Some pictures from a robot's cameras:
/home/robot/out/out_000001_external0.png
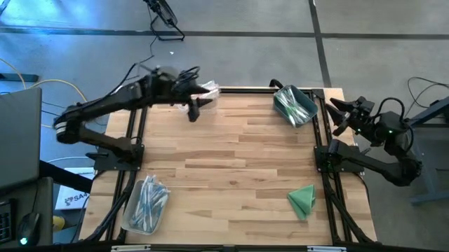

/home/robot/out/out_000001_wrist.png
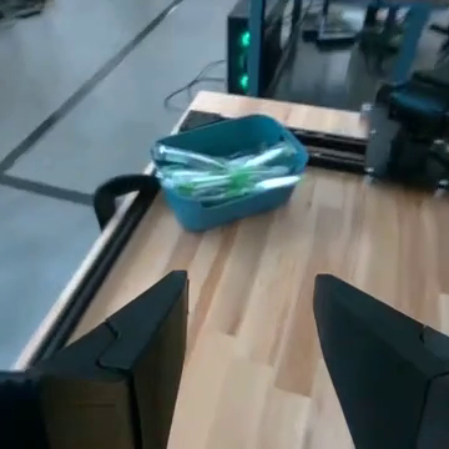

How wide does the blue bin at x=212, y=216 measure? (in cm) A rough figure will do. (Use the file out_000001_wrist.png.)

About 21 cm.

